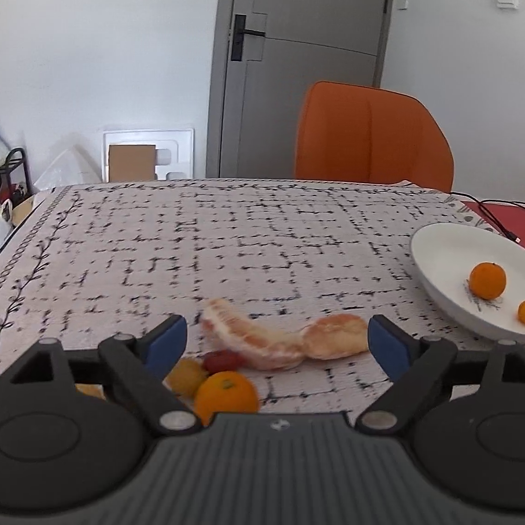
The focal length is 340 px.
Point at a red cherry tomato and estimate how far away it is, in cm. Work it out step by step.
Pixel: (223, 360)
Opposite edges: (201, 364), (242, 358)
Size in pixels = sqrt((242 - 201)^2 + (364 - 358)^2) = 41 px
Real size ≈ 2.7 cm
Distance = focal length * real size / size in pixels = 340 * 2.7 / 41 = 22.4 cm
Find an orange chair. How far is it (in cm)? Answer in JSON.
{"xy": [373, 138], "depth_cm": 86.4}
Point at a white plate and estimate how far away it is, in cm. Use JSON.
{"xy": [444, 249], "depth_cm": 37.6}
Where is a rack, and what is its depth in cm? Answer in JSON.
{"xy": [9, 165], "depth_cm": 131.7}
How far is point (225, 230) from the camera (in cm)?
39.2
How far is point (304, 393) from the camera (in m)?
0.220
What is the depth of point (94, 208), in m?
0.406
